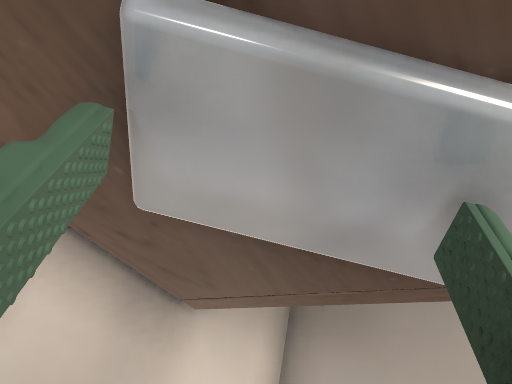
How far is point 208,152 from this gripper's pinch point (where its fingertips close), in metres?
0.032

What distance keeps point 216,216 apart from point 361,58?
0.315 feet

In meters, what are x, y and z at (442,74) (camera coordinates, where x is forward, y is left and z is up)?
(0.127, -0.049, 0.031)

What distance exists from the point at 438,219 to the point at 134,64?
11.4cm

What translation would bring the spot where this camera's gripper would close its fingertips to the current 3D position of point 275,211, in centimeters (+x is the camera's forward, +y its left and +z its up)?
(4.1, 0.1, -0.9)

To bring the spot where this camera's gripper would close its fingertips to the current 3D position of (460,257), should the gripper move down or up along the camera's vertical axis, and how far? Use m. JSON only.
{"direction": "down", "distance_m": 0.020}

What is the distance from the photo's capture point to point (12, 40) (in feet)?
0.509

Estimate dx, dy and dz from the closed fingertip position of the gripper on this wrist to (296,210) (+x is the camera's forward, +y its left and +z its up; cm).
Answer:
(3.7, -0.7, -0.8)

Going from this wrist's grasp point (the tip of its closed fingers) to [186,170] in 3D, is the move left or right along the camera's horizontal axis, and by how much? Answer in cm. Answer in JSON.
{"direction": "left", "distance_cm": 3.3}

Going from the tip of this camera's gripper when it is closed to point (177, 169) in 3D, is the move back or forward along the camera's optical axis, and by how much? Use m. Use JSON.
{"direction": "forward", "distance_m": 0.029}

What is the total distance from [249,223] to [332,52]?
0.091 m

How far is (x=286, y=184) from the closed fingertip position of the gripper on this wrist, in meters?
0.024

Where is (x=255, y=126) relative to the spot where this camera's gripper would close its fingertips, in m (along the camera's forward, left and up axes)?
(0.002, 0.008, 0.019)

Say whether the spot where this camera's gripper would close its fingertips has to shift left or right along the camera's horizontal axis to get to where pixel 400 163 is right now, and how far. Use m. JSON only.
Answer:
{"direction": "right", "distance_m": 0.036}

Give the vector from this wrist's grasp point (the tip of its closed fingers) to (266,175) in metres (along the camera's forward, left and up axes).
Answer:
(0.022, 0.005, 0.004)

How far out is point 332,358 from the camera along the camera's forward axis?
1.419 feet

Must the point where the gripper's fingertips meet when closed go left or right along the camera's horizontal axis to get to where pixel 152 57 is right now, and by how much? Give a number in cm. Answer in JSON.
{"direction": "left", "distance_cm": 3.6}

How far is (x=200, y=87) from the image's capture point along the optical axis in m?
0.138

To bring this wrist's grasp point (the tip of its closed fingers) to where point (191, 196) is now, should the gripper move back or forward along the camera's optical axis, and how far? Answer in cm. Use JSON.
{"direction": "forward", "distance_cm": 4.3}

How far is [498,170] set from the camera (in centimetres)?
14.4
